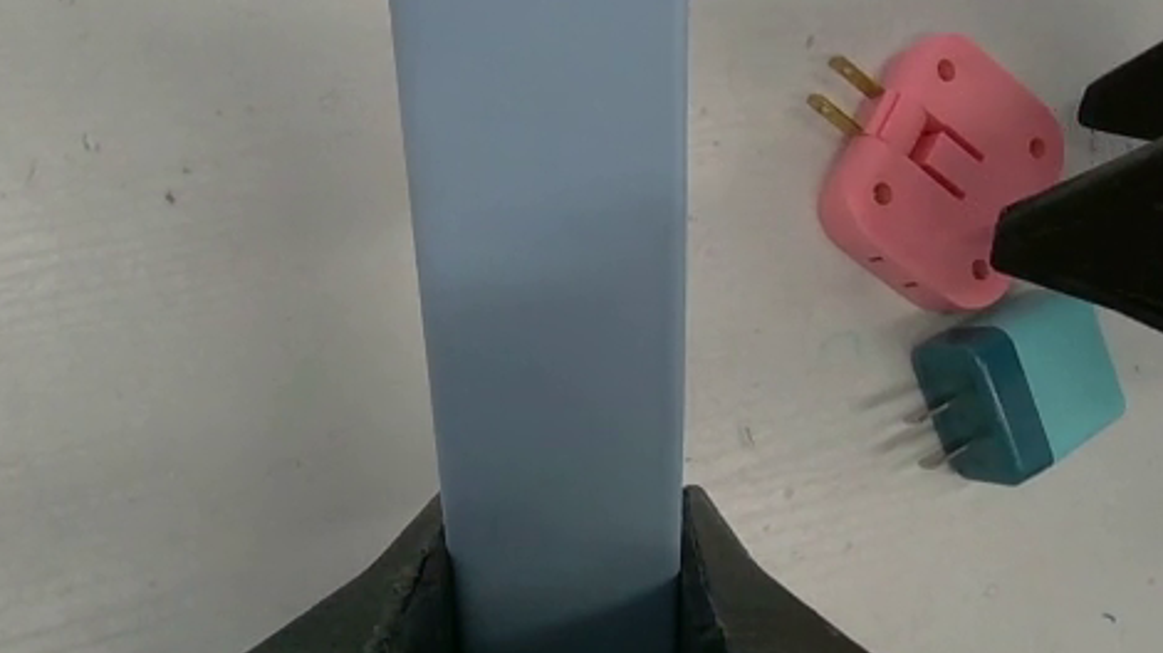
To get to the pink adapter, does the teal plug need to travel up or down in the frame?
up
Is the teal plug too wide relative to a 0.02 meters gripper opening?
yes
